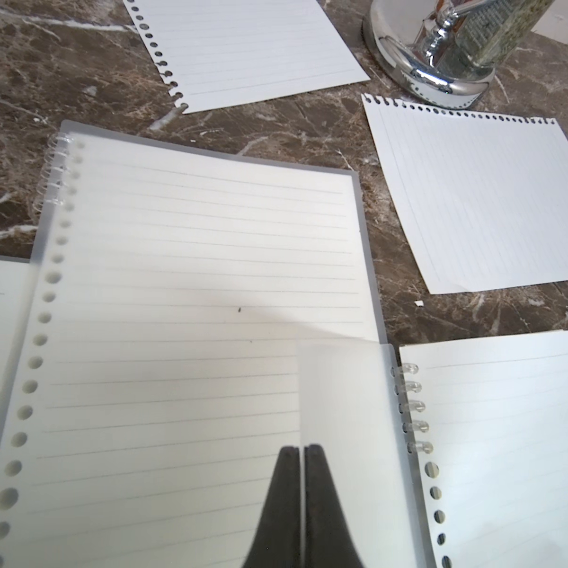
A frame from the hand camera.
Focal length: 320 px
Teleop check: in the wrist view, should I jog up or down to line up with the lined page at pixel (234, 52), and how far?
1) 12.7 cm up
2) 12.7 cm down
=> 1)
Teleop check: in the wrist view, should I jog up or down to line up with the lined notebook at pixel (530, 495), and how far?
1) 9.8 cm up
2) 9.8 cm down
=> 2)
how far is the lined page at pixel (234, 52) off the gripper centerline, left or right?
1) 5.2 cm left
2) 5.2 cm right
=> 1)
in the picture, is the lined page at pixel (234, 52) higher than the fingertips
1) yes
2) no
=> 1)
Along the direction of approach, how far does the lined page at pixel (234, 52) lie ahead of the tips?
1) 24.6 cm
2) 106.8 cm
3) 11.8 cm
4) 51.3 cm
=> 1)
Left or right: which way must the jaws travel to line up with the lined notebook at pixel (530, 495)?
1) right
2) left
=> 1)
